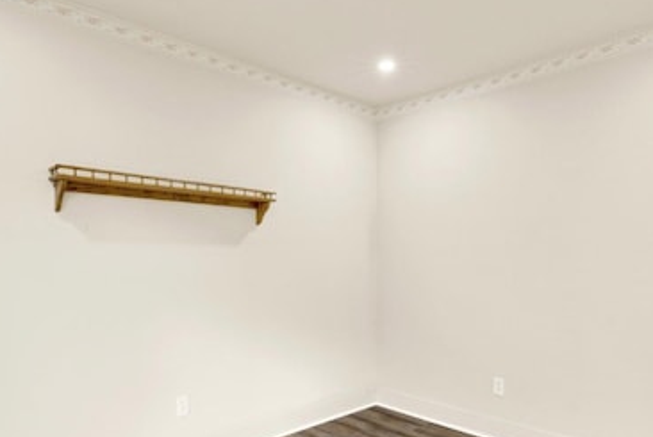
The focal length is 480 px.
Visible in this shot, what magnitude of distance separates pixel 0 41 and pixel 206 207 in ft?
4.22

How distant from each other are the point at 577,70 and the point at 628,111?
1.39 ft

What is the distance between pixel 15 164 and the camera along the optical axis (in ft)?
7.74

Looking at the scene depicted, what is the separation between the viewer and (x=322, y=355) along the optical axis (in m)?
3.67

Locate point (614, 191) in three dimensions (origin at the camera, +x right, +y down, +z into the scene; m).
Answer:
(1.70, -0.15, 2.82)

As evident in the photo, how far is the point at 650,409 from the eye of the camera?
102 inches

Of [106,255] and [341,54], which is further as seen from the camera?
[341,54]

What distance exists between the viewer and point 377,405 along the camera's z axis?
399cm

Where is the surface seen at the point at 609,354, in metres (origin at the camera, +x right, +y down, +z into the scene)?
(1.68, 0.81, 2.77)

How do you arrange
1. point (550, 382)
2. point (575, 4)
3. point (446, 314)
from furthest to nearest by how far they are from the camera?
1. point (446, 314)
2. point (550, 382)
3. point (575, 4)

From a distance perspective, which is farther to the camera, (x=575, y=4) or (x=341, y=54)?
(x=341, y=54)

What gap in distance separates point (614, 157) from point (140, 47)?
9.24ft

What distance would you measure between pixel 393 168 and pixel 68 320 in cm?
265

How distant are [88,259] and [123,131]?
2.41 ft

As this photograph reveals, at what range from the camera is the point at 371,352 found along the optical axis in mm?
4063

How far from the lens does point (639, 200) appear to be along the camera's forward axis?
8.93 ft

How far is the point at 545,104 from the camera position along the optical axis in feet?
10.4

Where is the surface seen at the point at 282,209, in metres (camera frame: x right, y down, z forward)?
(-0.31, -0.05, 3.47)

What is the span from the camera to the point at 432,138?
3.78m

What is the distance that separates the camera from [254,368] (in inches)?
127

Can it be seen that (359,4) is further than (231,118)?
No

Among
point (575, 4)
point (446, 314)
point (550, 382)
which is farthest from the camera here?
point (446, 314)

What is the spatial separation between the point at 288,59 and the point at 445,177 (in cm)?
143
